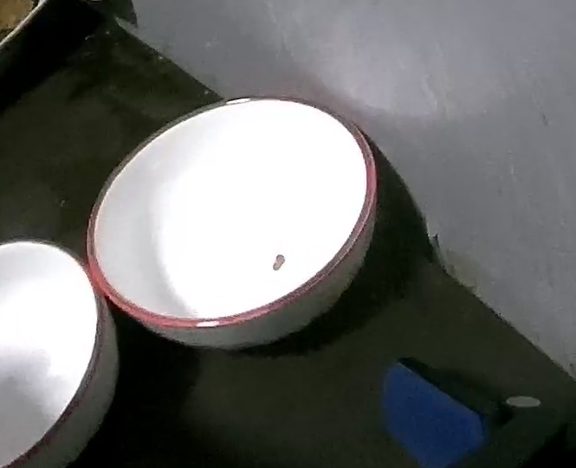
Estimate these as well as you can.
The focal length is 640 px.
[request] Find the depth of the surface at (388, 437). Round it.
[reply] Roughly 17 cm.
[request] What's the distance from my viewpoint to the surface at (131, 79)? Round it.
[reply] Approximately 32 cm.
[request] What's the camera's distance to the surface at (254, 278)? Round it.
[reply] 20 cm from the camera.
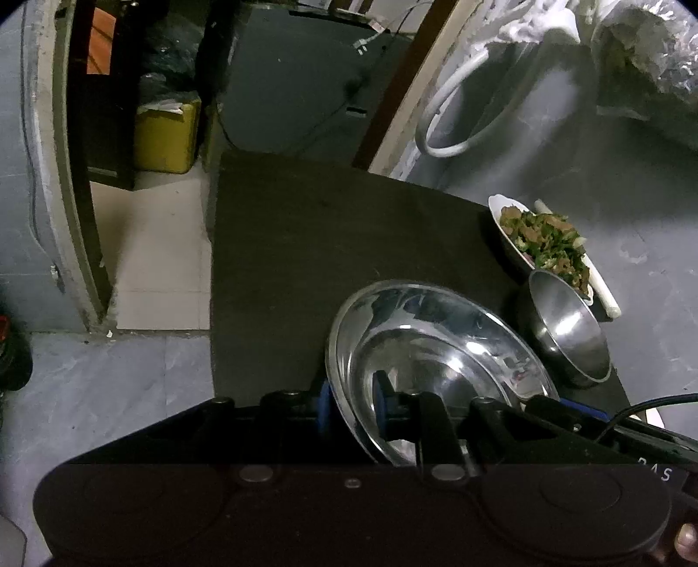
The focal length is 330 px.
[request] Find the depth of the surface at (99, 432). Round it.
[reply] Roughly 63 cm.
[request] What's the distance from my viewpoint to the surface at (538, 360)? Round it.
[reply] Approximately 20 cm.
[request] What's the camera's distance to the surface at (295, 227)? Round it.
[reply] 26 cm from the camera.
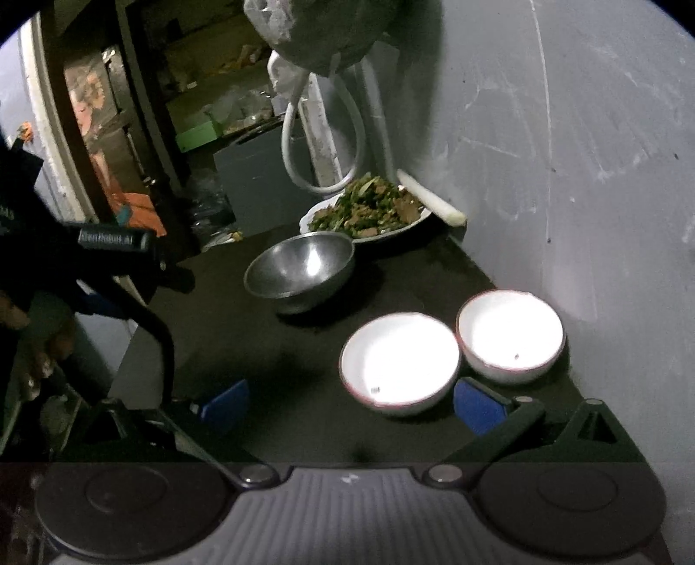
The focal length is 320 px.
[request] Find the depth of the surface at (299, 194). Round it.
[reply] Roughly 115 cm.
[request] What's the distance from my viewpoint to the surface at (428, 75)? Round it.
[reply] Approximately 31 cm.
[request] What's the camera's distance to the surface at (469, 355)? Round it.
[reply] 22 cm from the camera.
